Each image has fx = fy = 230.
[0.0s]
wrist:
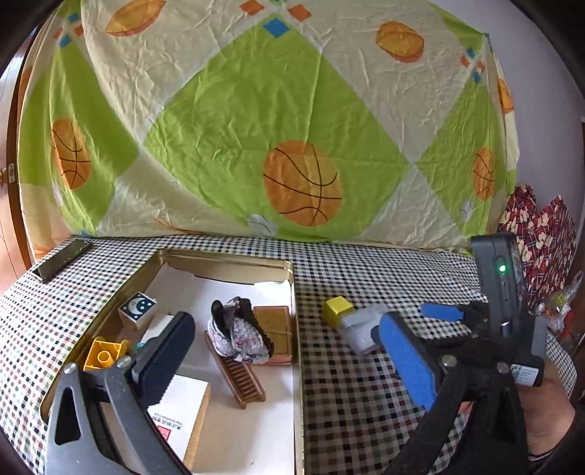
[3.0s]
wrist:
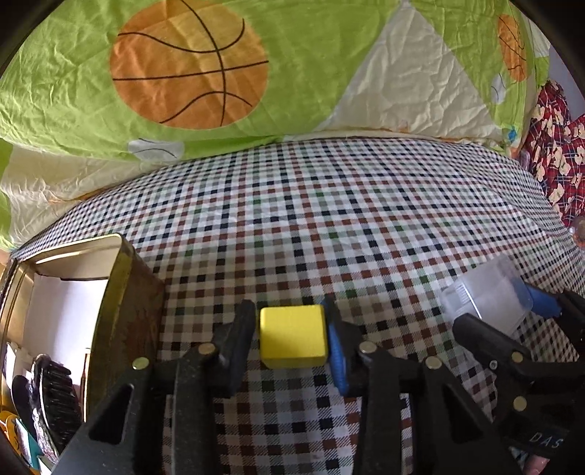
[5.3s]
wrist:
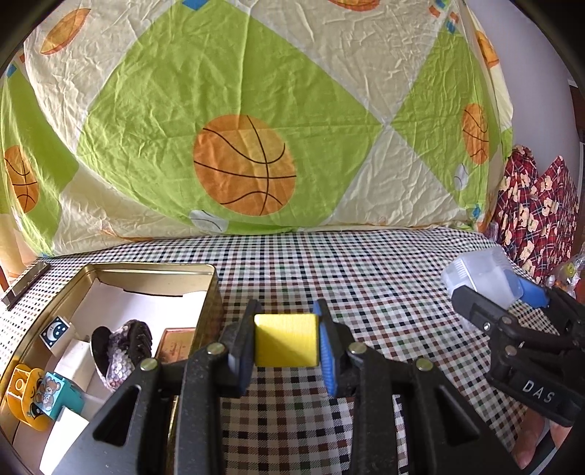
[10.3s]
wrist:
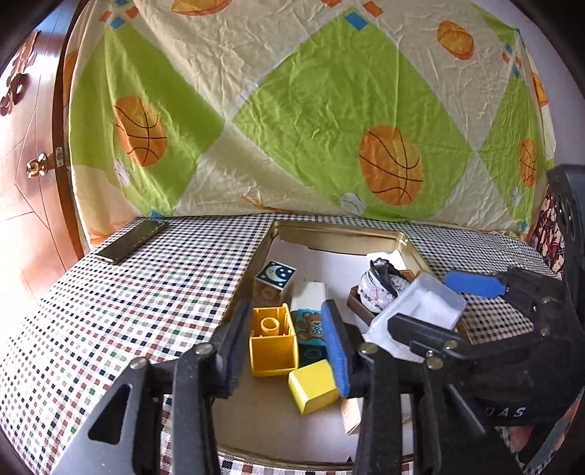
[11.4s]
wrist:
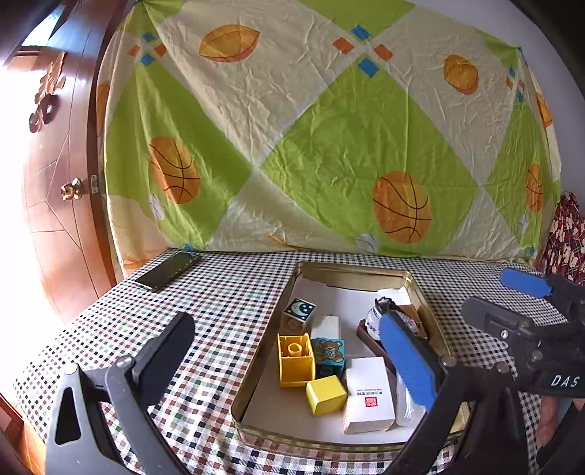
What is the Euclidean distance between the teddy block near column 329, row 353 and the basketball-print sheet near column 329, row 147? 36.7 centimeters
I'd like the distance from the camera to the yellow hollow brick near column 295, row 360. 18.2 centimeters
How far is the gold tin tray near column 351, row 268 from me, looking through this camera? 36.2 centimeters
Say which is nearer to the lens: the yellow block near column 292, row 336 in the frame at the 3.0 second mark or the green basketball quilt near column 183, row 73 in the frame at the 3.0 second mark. the yellow block
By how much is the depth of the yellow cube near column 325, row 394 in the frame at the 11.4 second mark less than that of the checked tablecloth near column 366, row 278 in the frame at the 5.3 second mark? 13.4 centimeters
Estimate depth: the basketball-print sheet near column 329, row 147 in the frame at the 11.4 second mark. 40.1 centimeters
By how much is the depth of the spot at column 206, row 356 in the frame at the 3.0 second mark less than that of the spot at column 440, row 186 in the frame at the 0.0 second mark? 36.3 centimeters
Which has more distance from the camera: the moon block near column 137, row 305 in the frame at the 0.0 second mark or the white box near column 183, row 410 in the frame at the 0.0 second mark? the moon block
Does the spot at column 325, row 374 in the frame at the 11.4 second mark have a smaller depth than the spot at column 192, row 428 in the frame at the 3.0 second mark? nope
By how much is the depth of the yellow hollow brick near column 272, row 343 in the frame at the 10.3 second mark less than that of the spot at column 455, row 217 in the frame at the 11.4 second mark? 28.3 centimeters
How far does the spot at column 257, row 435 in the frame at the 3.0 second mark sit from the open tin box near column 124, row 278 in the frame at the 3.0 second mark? 10.7 centimeters
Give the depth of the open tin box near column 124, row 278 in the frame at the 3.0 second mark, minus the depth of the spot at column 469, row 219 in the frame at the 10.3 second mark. -33.9 centimeters
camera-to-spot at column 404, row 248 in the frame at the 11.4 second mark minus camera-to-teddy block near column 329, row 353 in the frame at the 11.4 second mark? 27.3 centimeters
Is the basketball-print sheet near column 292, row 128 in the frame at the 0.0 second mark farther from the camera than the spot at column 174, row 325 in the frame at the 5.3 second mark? yep
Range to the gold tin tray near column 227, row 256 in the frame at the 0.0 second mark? 30.3 centimeters
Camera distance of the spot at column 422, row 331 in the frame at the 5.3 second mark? 19.9 centimeters
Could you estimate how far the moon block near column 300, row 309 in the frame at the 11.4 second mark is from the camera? 27.1 centimeters
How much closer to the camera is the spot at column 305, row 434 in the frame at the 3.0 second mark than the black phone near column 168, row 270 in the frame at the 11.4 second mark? 33.7 centimeters
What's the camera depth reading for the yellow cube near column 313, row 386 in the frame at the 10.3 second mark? 11.8 centimeters
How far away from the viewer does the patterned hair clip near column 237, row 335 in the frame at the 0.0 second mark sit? 17.4 centimeters
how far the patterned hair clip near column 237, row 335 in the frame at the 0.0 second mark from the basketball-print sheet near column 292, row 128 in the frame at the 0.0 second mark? 33.2 centimeters
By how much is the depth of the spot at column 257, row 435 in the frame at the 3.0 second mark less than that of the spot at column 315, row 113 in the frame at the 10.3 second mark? 25.7 centimeters
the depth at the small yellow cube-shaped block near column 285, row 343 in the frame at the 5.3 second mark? 9.2 centimeters
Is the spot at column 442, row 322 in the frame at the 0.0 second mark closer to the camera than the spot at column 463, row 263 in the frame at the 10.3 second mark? yep
